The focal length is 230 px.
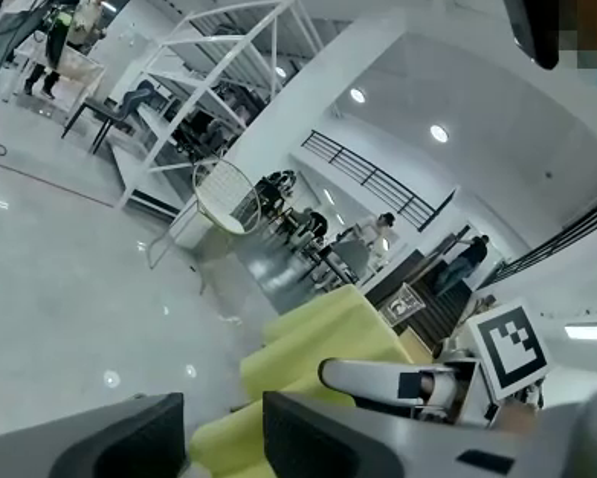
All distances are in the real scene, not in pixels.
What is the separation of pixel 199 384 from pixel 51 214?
1.125 meters

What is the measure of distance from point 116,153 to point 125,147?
0.433 meters

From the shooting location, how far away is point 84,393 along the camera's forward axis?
0.369 meters

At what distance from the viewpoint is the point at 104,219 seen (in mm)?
1086

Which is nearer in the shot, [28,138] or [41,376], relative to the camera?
[41,376]

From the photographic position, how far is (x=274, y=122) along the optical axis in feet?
5.365

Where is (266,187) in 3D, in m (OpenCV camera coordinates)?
(-0.552, -0.950, 4.226)

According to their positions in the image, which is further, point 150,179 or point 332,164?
point 332,164

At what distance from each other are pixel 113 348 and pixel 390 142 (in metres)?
8.676

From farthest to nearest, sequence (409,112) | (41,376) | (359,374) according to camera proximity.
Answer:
(409,112) → (41,376) → (359,374)

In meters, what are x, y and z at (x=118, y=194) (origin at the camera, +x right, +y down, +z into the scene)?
(-1.357, -0.412, 1.451)

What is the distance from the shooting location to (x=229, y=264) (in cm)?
154.6

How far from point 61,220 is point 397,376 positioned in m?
1.395

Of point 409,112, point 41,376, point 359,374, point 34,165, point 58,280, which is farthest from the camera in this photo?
point 409,112

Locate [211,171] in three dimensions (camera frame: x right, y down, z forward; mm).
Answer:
(-618, -521, 1637)

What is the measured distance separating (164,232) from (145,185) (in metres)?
0.437

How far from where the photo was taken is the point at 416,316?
3.779 metres

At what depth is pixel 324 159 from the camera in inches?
322.53

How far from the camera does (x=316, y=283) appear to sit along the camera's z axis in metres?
3.405

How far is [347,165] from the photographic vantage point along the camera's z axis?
788.0cm

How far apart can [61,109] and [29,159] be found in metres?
1.988

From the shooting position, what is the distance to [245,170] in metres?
1.681

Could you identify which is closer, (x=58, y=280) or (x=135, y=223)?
(x=58, y=280)
